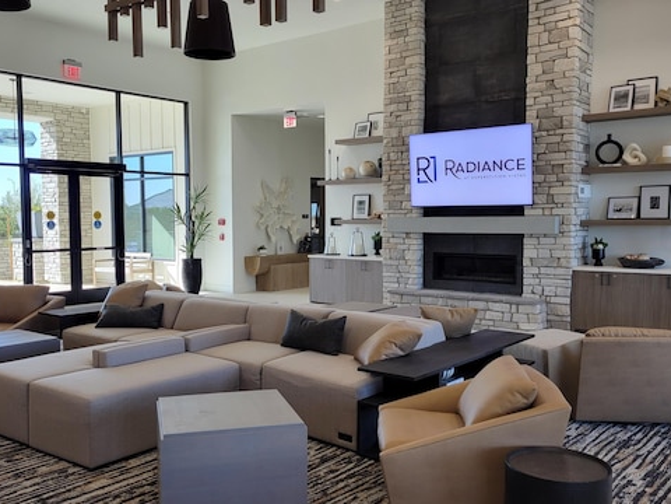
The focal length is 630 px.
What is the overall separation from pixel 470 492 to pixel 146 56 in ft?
32.2

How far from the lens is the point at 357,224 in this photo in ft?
31.7

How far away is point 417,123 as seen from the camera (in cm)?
834

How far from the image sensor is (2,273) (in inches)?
345

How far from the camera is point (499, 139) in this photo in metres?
7.55

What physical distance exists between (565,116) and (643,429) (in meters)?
4.02

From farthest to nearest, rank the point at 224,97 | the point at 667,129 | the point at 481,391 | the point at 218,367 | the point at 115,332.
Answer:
the point at 224,97 → the point at 667,129 → the point at 115,332 → the point at 218,367 → the point at 481,391

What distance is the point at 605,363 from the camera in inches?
171

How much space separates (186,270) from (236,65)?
3789 millimetres

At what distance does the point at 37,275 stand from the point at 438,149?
19.8 ft

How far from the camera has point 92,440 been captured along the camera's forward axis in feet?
11.5

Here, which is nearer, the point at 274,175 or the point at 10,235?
the point at 10,235

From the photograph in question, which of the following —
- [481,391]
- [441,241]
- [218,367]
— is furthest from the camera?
[441,241]

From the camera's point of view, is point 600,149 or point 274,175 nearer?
point 600,149

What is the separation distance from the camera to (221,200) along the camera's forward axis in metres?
11.5

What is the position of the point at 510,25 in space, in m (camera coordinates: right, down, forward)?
(2.12, -2.73, 7.65)

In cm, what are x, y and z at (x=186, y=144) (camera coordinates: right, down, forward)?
(-273, -196, 1145)

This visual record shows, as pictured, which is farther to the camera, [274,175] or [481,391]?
[274,175]

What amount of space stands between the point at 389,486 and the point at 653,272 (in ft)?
17.0

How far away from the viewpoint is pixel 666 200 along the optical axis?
7.10 metres

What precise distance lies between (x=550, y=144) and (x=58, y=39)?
7.19 metres

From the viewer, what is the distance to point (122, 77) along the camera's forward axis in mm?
10222

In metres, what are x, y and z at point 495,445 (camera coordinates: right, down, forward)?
(0.67, 0.81, 2.65)
